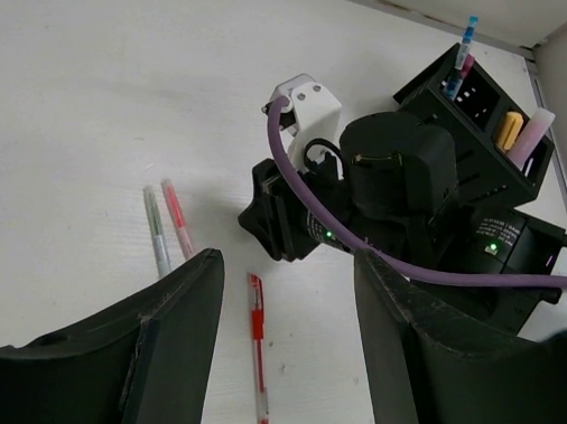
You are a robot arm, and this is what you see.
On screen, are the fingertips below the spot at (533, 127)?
Yep.
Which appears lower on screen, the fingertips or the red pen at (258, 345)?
The red pen at (258, 345) is lower in the picture.
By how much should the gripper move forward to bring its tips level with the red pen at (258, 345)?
3.5 in ahead.
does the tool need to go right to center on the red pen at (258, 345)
nope
